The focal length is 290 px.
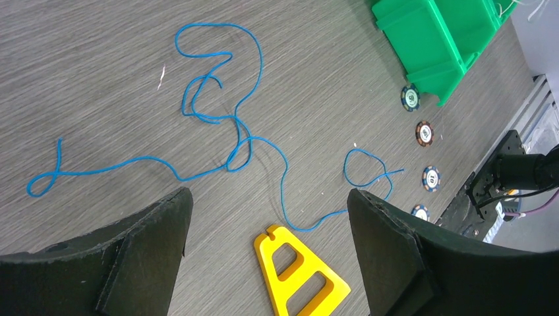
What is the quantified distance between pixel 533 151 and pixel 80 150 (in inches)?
31.24

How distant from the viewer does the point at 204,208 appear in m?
0.278

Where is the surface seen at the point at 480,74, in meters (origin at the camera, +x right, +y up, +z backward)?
(0.373, 0.157, -0.524)

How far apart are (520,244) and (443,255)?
677 millimetres

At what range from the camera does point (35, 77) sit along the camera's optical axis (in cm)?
22.2

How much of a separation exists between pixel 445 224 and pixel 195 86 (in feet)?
1.406

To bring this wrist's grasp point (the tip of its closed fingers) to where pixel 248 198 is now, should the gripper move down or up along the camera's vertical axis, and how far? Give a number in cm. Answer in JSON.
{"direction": "down", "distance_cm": 2.4}

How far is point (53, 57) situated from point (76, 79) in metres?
0.022

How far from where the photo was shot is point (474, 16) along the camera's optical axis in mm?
406

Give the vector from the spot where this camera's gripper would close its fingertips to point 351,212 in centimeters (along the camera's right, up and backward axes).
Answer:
(3.9, -0.9, 0.7)

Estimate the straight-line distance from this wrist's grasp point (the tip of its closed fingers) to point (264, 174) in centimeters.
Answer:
16.1

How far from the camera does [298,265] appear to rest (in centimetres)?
30.9

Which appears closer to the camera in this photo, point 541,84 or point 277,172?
point 277,172

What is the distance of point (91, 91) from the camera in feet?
0.783

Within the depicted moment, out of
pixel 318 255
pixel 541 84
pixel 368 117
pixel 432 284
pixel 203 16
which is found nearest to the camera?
pixel 432 284

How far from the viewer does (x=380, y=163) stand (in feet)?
1.287

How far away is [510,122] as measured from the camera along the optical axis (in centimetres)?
56.7

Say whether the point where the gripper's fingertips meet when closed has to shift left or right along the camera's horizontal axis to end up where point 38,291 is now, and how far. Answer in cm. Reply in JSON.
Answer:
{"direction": "left", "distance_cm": 4.1}

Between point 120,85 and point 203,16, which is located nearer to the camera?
point 120,85

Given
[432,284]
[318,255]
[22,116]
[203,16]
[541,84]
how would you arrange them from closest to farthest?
[432,284] → [22,116] → [203,16] → [318,255] → [541,84]

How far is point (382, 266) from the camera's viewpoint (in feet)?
0.340

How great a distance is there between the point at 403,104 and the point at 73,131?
402 mm

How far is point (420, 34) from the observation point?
369 millimetres

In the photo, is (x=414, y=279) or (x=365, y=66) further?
(x=365, y=66)

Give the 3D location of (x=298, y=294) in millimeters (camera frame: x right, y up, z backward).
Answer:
(22, -154, -321)

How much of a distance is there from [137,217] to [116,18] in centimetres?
22.9

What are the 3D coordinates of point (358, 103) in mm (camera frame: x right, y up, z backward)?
(104, 73, -378)
